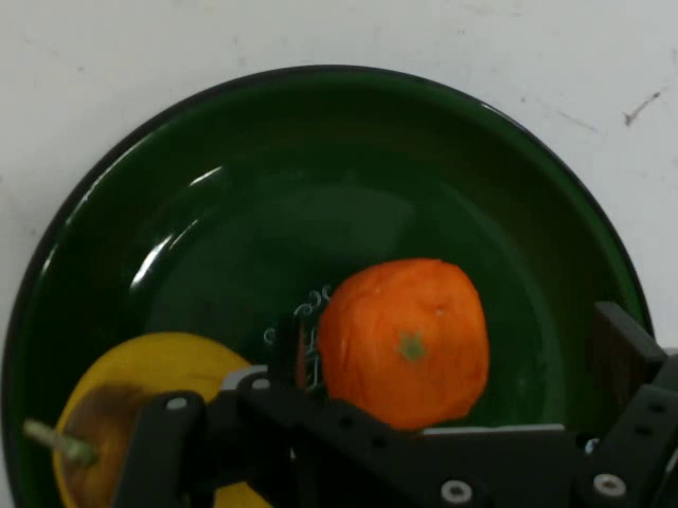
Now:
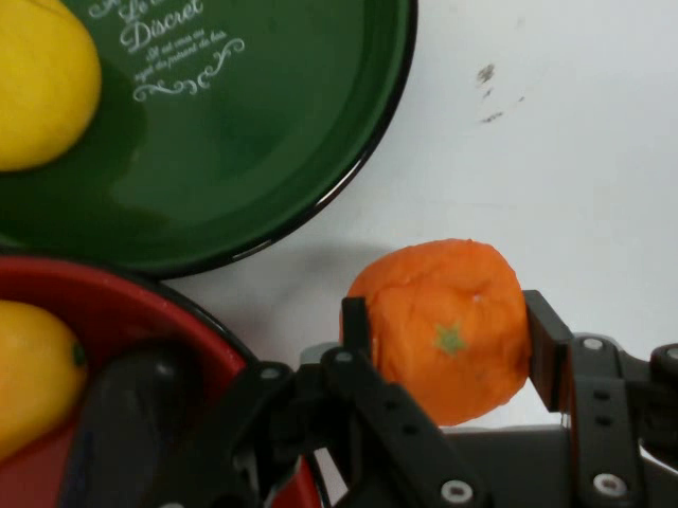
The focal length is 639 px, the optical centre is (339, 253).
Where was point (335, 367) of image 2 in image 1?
on the gripper
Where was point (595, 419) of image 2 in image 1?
on the gripper
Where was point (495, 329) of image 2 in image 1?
moved
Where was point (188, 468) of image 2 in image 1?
on the gripper
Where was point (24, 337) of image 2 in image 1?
out of view
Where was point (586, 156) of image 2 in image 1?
out of view
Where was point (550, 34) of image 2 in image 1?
out of view
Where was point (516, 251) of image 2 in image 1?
out of view
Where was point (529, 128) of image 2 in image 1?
out of view
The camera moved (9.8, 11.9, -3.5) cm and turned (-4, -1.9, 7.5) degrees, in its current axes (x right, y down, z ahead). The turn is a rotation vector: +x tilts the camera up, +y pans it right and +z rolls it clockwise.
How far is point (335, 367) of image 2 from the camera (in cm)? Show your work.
In image 1: it moves with the camera, so can't triangulate
Estimated depth: about 13.8 cm
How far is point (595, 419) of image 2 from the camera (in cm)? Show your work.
In image 1: it moves with the camera, so can't triangulate
Estimated depth: about 11.0 cm
